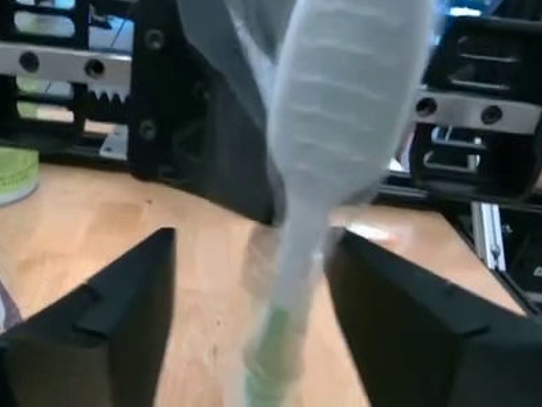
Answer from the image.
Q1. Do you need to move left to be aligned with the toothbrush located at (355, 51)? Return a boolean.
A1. False

